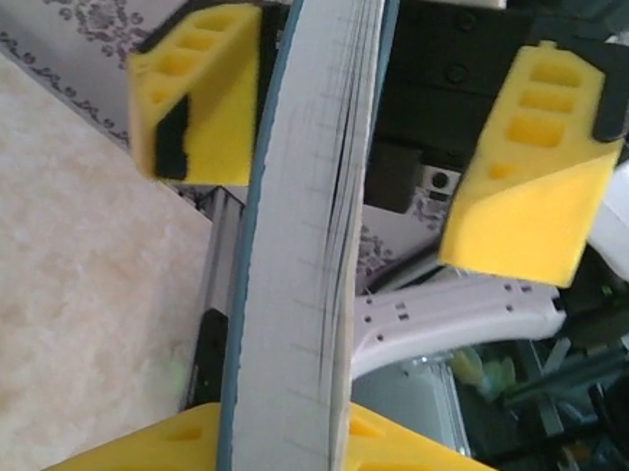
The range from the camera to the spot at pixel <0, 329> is 41.4 cm.
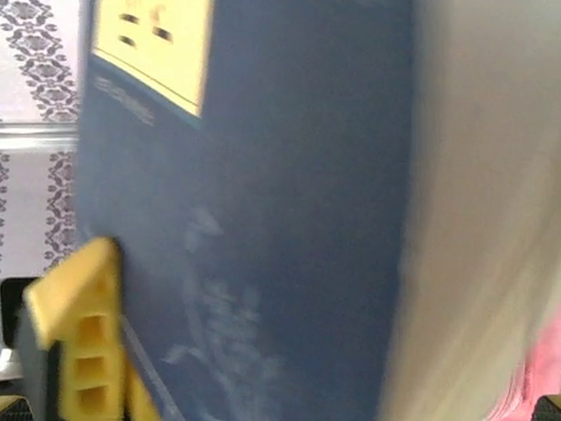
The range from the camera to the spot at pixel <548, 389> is 30.2 cm.
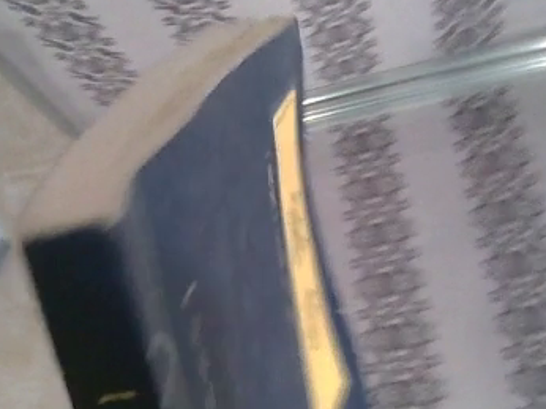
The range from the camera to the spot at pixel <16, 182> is 61.7 cm.
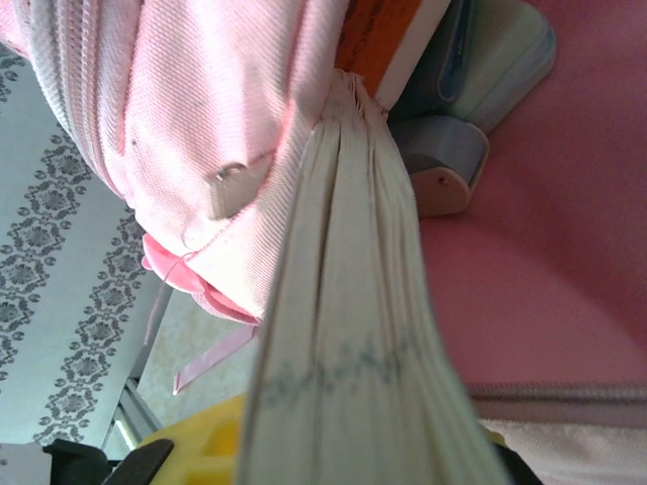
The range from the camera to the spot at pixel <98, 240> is 64.8 cm.
